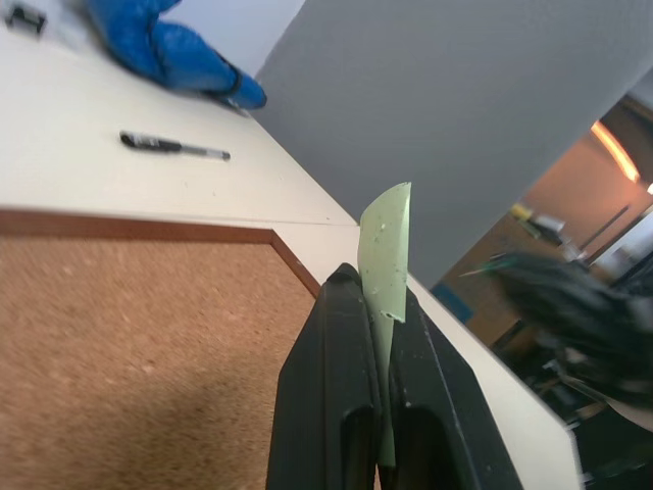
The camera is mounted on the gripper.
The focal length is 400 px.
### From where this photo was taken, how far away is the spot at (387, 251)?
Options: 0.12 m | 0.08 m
0.08 m

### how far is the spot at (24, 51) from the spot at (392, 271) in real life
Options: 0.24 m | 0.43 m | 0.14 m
0.43 m

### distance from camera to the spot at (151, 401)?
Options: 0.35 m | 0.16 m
0.16 m

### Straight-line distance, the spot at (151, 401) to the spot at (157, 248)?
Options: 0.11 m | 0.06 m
0.11 m

